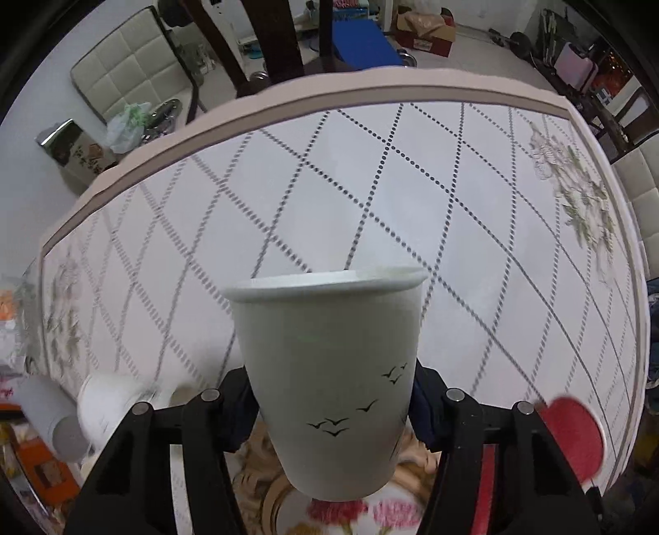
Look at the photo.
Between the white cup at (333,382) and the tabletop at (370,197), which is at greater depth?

Depth comparison of the white cup at (333,382) and the tabletop at (370,197): the farther is the tabletop.

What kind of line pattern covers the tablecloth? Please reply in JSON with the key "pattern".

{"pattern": "crisscrossing dotted lines forming diamonds"}

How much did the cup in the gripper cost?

Can't tell from the photo

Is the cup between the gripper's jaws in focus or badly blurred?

In focus

